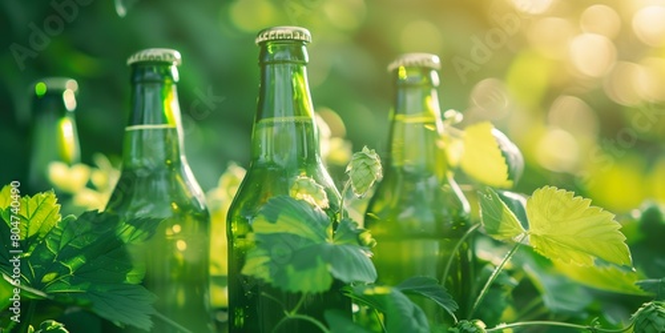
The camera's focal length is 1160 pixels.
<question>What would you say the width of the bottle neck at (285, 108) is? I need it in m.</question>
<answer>0.033 m</answer>
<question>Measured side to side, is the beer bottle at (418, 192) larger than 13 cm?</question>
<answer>no</answer>
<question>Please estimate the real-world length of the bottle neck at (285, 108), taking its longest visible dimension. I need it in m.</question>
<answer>0.074 m</answer>
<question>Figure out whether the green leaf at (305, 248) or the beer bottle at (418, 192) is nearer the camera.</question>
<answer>the green leaf</answer>
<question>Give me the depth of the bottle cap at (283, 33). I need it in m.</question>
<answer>0.675 m</answer>
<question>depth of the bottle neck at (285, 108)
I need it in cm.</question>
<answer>68.3 cm</answer>
